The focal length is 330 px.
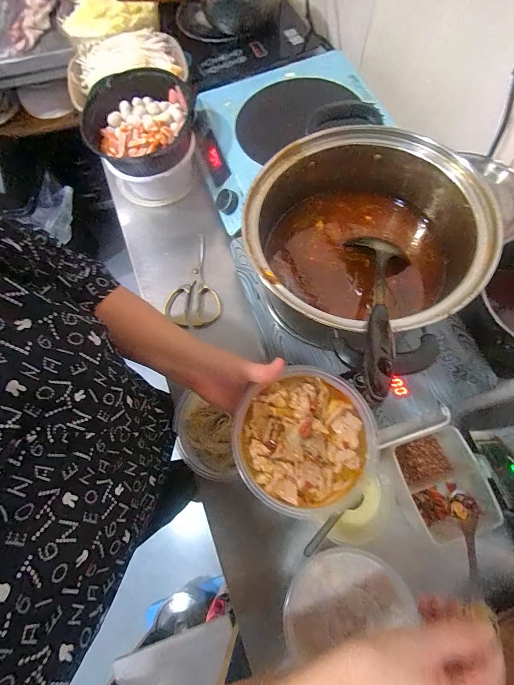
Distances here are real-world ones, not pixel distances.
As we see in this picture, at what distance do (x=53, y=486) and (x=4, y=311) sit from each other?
0.13 m

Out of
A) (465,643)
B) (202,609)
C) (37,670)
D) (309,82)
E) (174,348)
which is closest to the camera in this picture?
(37,670)

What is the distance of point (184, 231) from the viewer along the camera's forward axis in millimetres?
637

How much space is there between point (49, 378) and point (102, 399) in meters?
0.05

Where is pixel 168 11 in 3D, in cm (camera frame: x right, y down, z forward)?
(-19.5, -73.0, 71.7)

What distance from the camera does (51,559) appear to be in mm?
229

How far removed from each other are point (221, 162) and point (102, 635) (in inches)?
46.55

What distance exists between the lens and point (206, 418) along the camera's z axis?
0.45 m

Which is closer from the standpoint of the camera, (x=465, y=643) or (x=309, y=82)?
(x=465, y=643)

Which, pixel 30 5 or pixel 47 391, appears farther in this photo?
pixel 30 5

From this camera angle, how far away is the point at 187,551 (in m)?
1.07

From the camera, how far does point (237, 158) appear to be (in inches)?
23.68

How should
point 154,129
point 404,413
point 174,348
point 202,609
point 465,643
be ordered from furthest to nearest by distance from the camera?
point 202,609 > point 154,129 > point 404,413 > point 174,348 > point 465,643

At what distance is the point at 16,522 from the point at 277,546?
1.103 ft

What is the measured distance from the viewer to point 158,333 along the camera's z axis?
37.8 cm

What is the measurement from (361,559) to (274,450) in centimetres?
17.9

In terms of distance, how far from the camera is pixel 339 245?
17.97 inches

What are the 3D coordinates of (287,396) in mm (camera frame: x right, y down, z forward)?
(33, 58, 349)

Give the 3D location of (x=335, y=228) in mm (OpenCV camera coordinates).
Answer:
(112, -162, 462)

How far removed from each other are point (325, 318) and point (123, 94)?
582mm

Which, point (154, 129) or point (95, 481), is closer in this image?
point (95, 481)

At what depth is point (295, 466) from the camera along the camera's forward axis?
32.7 cm

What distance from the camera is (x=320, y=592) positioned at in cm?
36.8
